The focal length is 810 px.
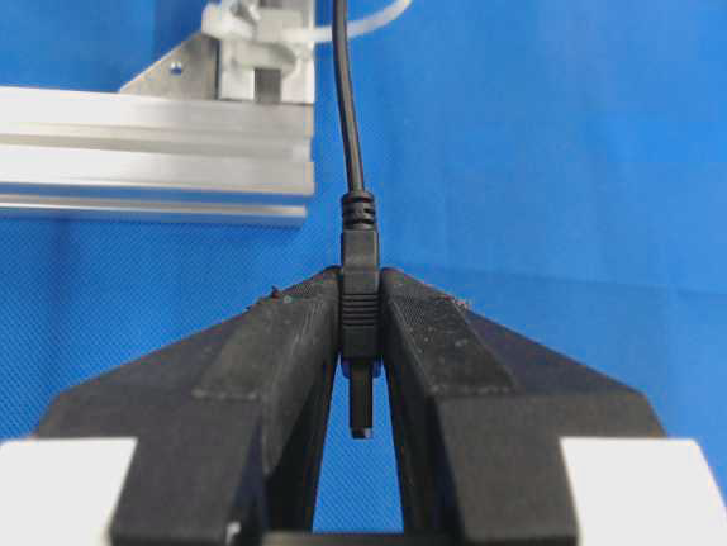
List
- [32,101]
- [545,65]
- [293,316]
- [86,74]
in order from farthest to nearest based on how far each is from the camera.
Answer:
[545,65] > [86,74] > [32,101] > [293,316]

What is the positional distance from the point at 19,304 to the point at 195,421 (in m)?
0.187

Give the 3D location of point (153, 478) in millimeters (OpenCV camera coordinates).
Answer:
(-17, 17, 66)

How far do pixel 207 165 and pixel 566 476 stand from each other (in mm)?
187

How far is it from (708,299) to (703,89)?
0.282 ft

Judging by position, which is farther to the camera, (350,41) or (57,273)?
(350,41)

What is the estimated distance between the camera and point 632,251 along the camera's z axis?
285 mm

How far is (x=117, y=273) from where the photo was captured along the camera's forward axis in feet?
0.809

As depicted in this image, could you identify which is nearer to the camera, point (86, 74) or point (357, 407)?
point (357, 407)

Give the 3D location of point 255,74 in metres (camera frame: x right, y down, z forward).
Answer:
(-0.033, -0.061, 0.245)

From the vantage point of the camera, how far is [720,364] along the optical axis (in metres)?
0.278

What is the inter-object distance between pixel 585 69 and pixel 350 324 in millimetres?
196

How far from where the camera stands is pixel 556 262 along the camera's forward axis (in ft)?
0.910

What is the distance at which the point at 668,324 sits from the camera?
279mm

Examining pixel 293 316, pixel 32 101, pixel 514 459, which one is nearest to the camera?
pixel 514 459

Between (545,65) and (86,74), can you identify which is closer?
(86,74)

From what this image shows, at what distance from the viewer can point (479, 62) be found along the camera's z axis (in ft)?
0.971

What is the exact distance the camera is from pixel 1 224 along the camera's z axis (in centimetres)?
24.4

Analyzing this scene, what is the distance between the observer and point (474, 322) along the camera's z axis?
0.363ft

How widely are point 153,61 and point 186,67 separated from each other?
31 mm

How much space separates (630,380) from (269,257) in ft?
0.413

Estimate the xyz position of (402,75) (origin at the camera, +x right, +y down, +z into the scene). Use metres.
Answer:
(0.014, -0.071, 0.288)

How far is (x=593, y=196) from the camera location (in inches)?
11.35
